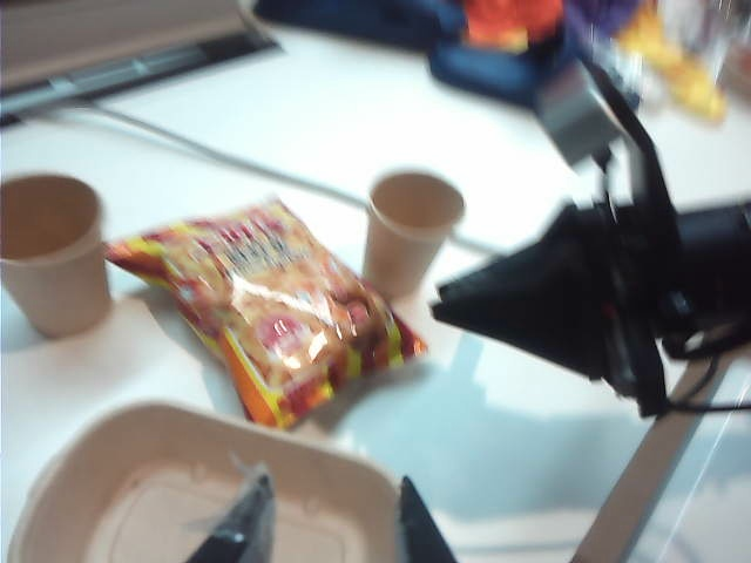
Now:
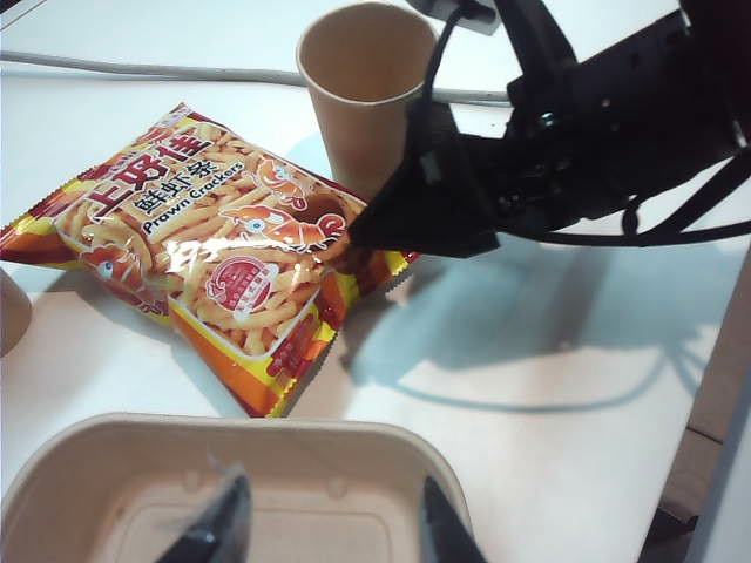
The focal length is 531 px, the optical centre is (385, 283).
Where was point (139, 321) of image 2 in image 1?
[187, 339]
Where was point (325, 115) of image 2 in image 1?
[375, 234]
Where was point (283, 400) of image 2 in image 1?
[285, 427]
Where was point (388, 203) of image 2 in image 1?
moved
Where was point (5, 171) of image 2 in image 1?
[120, 199]
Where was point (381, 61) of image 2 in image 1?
[425, 211]
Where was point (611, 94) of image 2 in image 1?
moved
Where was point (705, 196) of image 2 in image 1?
moved
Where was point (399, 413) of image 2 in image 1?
hidden
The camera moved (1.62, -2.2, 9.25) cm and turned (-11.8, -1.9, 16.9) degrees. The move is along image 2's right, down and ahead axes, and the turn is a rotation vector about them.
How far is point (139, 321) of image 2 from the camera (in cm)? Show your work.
In image 1: (187, 339)
Lens distortion: small
Without the rotation = (187, 339) rotated by (11.8, 1.9, -16.9) degrees = (217, 282)
Parallax in x = 217 - 139 = 78 px
Pixels from centre = 217 - 385 = -168 px
Depth = (focal length * move right - pixels from centre * move ahead) / parallax = (531 * 1.62 - (-168) * 9.25) / 78 = (860.22 - (-1554)) / 78 = 2414.22 / 78 = 31.0 cm
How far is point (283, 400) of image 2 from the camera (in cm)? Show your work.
In image 1: (285, 427)
Lens distortion: small
Without the rotation = (285, 427) rotated by (11.8, 1.9, -16.9) degrees = (335, 334)
Parallax in y = 334 - 400 = -66 px
Pixels from centre = 334 - 283 = 51 px
Depth = (focal length * move down - pixels from centre * move ahead) / parallax = (531 * (-2.2) - 51 * 9.25) / (-66) = (-1168.2 - 471.75) / (-66) = -1639.95 / (-66) = 24.8 cm
